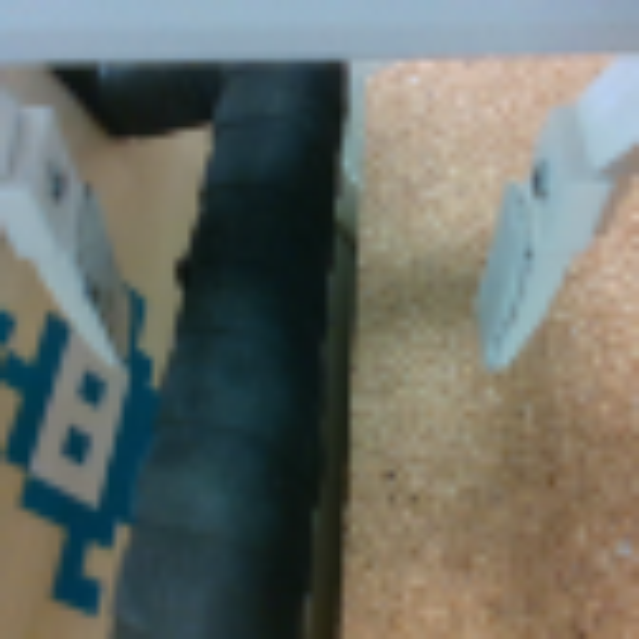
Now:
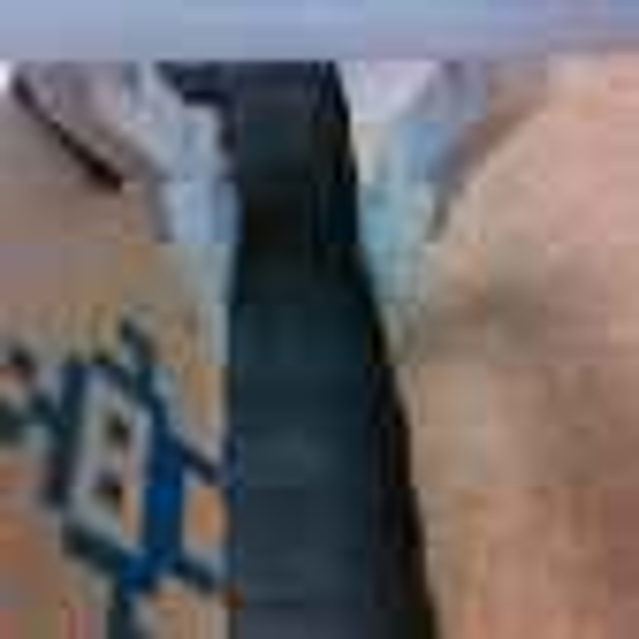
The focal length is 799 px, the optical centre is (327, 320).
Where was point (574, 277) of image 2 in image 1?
out of view
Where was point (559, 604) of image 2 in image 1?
out of view
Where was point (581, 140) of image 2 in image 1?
out of view
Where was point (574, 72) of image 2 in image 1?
out of view
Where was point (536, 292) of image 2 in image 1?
out of view
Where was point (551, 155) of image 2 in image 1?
out of view
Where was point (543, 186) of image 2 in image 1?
out of view
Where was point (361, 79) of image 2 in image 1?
out of view
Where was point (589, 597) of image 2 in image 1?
out of view
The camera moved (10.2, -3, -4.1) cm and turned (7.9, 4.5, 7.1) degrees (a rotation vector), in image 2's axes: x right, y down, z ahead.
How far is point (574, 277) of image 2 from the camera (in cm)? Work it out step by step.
In image 1: out of view, so can't triangulate
Estimated depth ≈ 30.4 cm
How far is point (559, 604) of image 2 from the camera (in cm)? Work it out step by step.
In image 1: out of view, so can't triangulate
Estimated depth ≈ 24.0 cm
